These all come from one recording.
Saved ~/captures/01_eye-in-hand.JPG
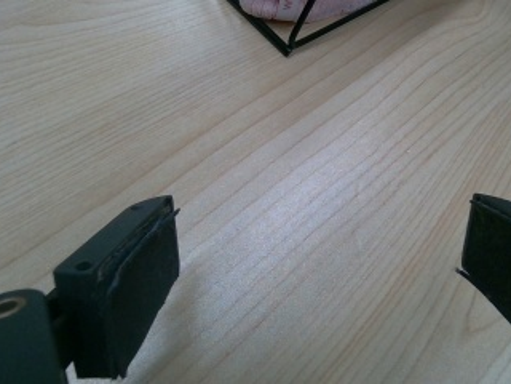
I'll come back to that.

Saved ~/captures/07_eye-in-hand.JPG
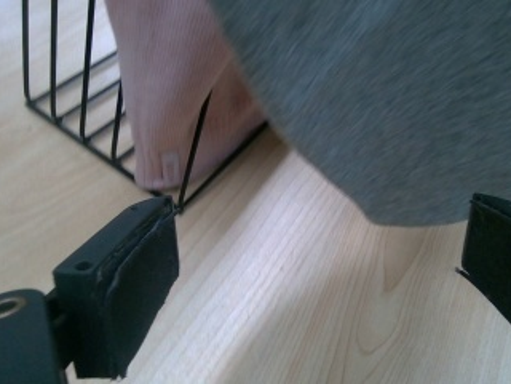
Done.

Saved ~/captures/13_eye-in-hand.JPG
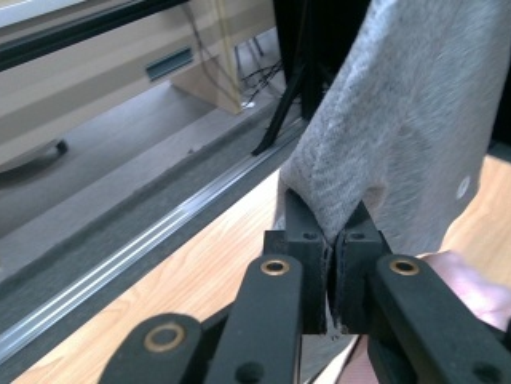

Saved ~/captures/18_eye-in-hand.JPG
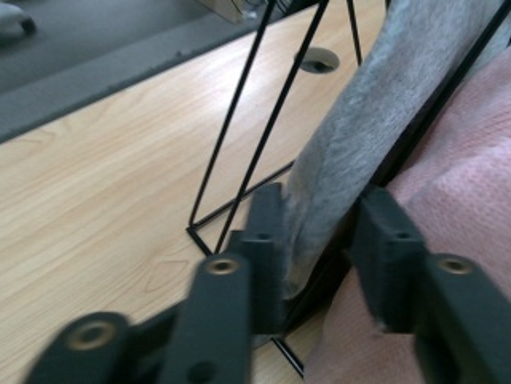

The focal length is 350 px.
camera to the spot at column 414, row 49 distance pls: 7.8 cm
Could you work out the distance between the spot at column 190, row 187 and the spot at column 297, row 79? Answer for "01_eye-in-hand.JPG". 7.8 cm
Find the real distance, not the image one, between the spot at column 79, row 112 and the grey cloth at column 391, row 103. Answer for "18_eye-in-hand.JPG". 30.7 cm
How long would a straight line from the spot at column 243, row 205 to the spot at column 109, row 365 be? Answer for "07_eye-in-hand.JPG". 18.0 cm
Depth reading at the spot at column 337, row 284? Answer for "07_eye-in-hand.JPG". 21.8 cm
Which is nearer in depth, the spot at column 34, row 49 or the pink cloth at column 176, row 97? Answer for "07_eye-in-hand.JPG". the pink cloth at column 176, row 97
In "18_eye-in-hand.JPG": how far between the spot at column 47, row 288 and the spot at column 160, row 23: 154.9 cm
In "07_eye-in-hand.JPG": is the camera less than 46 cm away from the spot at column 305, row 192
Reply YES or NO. YES
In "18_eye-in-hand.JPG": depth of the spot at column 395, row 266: 7.3 cm
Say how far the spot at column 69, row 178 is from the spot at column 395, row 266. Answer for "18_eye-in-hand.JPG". 26.7 cm
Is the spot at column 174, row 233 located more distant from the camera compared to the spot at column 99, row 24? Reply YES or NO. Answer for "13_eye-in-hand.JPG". YES
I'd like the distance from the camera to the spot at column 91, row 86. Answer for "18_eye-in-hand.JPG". 127.2 cm
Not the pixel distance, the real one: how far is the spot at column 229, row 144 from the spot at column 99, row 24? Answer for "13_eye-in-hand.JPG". 80.4 cm
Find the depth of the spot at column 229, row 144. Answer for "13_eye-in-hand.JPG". 158.2 cm
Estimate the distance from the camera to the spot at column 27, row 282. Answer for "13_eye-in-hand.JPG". 120.7 cm
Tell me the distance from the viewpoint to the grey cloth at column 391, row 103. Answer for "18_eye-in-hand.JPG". 8.3 cm
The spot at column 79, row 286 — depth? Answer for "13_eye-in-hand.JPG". 115.6 cm
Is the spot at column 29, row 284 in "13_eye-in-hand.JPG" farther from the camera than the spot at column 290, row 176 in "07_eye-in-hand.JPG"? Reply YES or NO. YES
